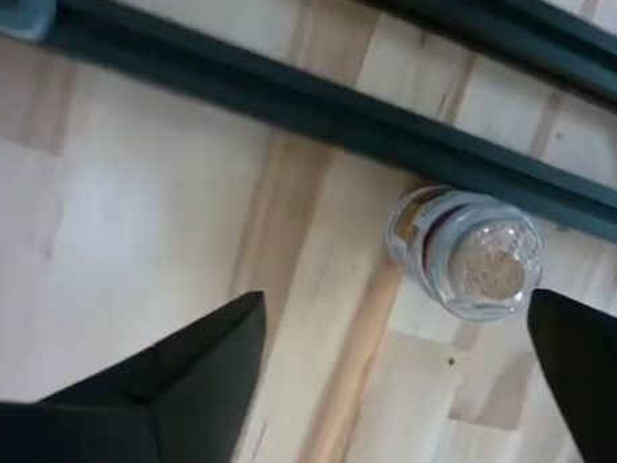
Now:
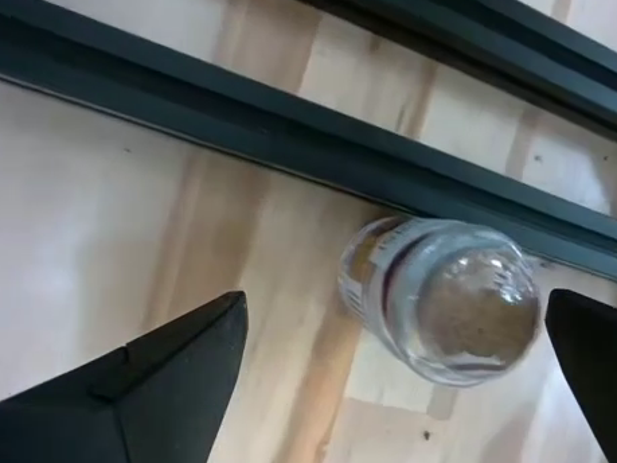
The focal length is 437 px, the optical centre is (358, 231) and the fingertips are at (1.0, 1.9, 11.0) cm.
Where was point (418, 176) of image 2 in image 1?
[455, 155]
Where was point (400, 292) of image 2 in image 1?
[436, 250]
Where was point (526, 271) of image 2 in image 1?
[534, 238]
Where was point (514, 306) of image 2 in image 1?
[522, 264]
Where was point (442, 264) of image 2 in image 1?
[470, 231]
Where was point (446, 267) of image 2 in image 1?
[473, 233]
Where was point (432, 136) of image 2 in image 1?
[468, 117]
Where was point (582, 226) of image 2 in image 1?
[593, 199]
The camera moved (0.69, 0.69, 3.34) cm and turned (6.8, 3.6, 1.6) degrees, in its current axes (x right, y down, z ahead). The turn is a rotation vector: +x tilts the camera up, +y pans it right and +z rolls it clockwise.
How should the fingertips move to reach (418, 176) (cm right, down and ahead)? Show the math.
Same point in image 1: (455, 155)
Lens distortion: small
Without the rotation = (455, 155) rotated by (-6.8, -3.6, -1.6) degrees = (424, 206)
Parallax in y = 206 - 176 = 30 px
Pixels from centre = 206 - 231 = -25 px
Depth = (focal length · move down - pixels from centre · move ahead) / parallax = (437 · 0.69 - (-25) · 3.34) / 30 = (301.53 - (-83.5)) / 30 = 385.03 / 30 = 12.8 cm
Right of the camera = (x - centre x) · depth / focal length = (418 - 358) · 12.8 / 437 = 1.8 cm
Down from the camera = (y - centre y) · depth / focal length = (176 - 231) · 12.8 / 437 = -1.6 cm
Offset = (right, down, depth) - fingertips = (1.8, -1.6, 12.8) - (1.0, 1.9, 11.0) = (0.8, -3.5, 1.8) cm
If I closed now, would that point be between the fingertips? no
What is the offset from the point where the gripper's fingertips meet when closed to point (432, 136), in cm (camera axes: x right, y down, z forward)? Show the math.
Same point in image 1: (468, 117)
Lens distortion: small
Without the rotation = (468, 117) rotated by (-6.8, -3.6, -1.6) degrees = (435, 170)
Parallax in y = 170 - 136 = 34 px
Pixels from centre = 170 - 231 = -61 px
Depth = (focal length · move down - pixels from centre · move ahead) / parallax = (437 · 0.69 - (-61) · 3.34) / 34 = (301.53 - (-203.74)) / 34 = 505.27 / 34 = 14.9 cm
Right of the camera = (x - centre x) · depth / focal length = (432 - 358) · 14.9 / 437 = 2.5 cm
Down from the camera = (y - centre y) · depth / focal length = (136 - 231) · 14.9 / 437 = -3.2 cm
Offset = (right, down, depth) - fingertips = (2.5, -3.2, 14.9) - (1.0, 1.9, 11.0) = (1.5, -5.1, 3.9) cm
If I closed now, would that point be between the fingertips? no
